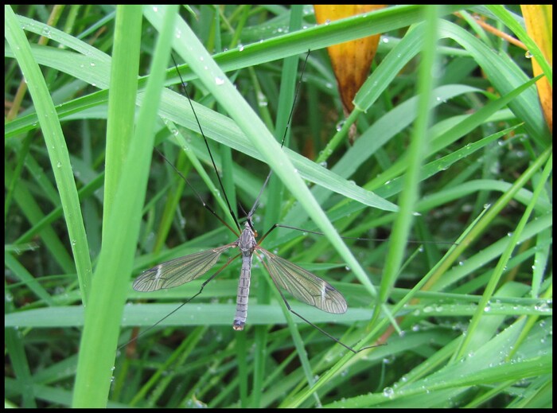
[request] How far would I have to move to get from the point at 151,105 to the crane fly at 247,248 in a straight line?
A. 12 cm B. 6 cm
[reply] B
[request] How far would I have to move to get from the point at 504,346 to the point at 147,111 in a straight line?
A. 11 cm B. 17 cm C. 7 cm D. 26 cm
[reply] C
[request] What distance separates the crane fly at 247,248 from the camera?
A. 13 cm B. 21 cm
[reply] A
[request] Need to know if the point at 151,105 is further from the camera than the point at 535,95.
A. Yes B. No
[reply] B
